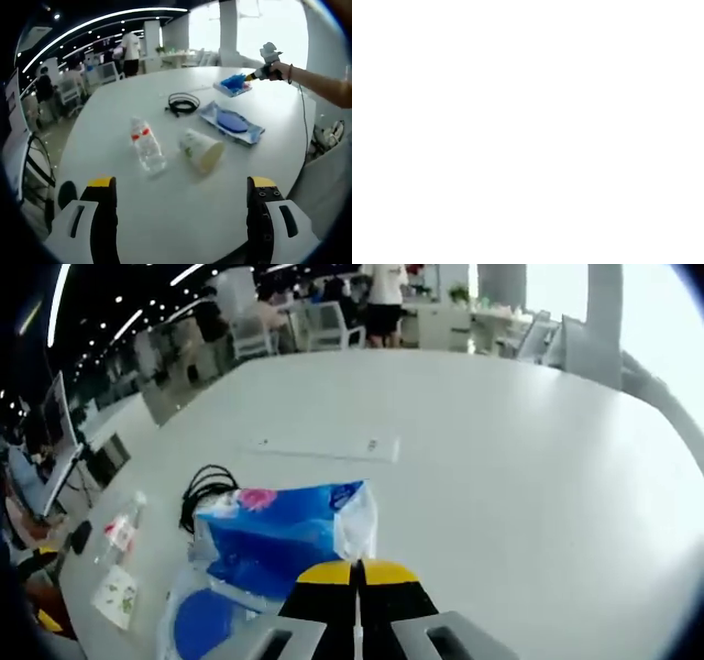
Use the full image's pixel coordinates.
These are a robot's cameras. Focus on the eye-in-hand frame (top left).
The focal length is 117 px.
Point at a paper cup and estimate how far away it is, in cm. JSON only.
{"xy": [202, 150], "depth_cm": 19.9}
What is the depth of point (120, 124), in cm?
36.0
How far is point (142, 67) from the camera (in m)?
2.711
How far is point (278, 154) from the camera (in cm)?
23.7
